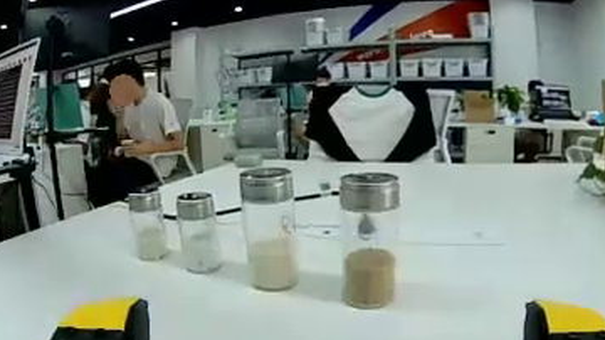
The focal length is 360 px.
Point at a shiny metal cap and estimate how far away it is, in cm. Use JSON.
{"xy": [370, 192], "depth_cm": 29.6}
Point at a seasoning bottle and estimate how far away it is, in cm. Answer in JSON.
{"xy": [266, 189], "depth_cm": 32.7}
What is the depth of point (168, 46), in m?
5.590
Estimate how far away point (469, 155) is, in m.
2.568
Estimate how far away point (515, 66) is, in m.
4.314
